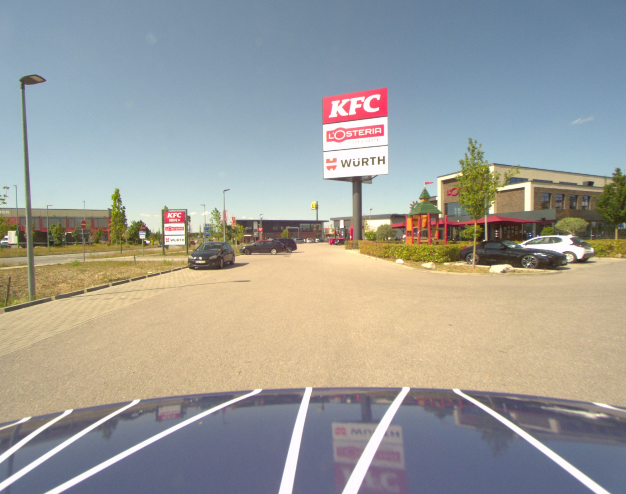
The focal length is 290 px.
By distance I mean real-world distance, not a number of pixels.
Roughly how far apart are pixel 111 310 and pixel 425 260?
1523 cm

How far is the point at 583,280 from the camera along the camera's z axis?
1029cm

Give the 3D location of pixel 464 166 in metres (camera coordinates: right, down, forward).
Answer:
(6.88, -3.67, 13.16)

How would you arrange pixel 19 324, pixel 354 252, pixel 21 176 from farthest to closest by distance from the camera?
pixel 354 252, pixel 21 176, pixel 19 324

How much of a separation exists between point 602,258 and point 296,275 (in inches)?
751

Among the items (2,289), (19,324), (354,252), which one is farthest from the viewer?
(354,252)

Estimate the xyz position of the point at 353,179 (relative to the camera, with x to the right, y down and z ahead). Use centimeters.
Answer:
(524, -883, 3741)

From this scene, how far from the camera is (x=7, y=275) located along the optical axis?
533 inches

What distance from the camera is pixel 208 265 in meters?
14.8

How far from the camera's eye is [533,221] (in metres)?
22.6

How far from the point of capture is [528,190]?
2905 centimetres

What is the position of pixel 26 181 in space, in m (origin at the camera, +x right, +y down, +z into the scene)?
(-7.72, -1.76, 7.58)

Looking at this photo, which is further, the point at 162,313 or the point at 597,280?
the point at 597,280

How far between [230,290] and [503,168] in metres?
34.8

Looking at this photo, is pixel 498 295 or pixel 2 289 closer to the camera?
pixel 498 295

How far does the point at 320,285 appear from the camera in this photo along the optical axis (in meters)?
10.3

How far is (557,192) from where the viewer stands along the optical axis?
30.4 meters

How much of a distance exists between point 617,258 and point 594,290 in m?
13.1

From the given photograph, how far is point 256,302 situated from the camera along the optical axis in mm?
7654

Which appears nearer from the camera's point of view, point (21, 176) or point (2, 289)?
point (21, 176)

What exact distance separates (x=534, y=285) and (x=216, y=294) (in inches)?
404

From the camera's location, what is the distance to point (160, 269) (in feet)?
53.8

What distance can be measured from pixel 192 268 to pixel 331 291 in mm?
9062
